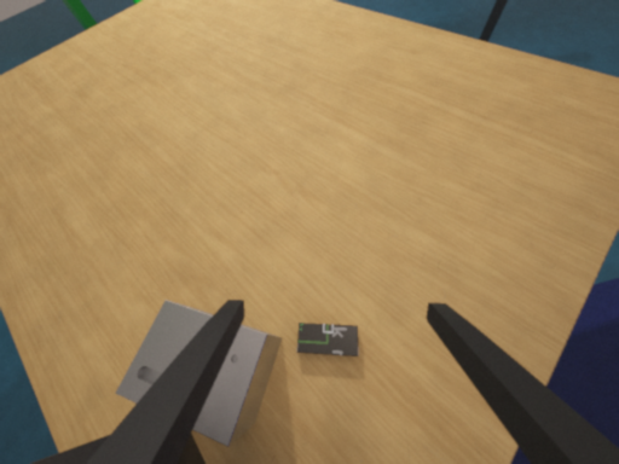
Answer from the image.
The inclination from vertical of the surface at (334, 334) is 90 deg.
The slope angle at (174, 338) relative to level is 0 deg.
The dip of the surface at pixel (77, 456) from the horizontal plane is 90 deg.
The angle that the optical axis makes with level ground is 63 deg.
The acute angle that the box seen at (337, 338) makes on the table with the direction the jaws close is 2 deg.
